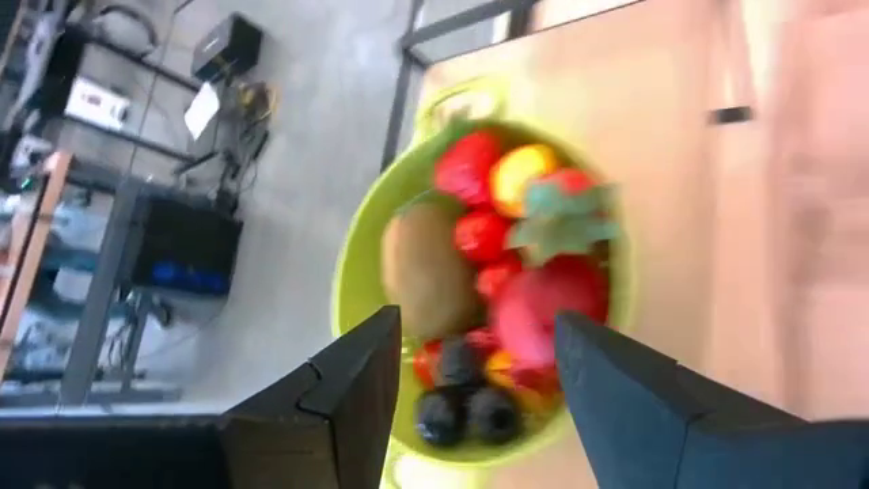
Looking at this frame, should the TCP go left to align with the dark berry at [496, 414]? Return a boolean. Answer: False
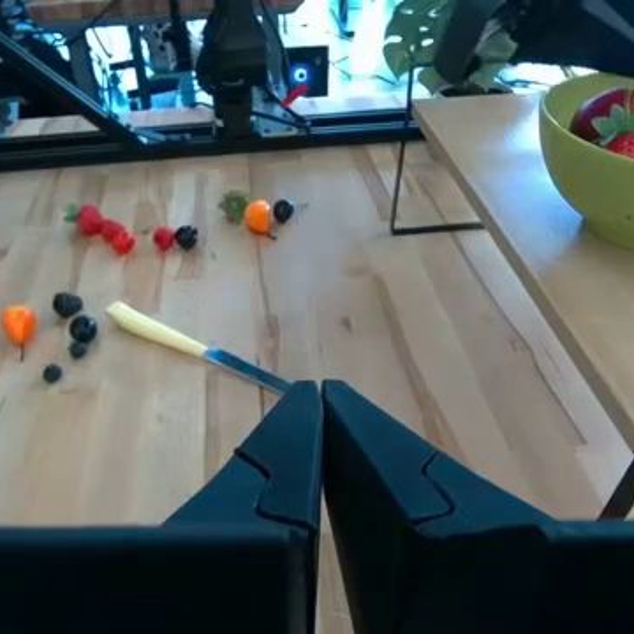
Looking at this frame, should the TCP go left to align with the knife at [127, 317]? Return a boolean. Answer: True
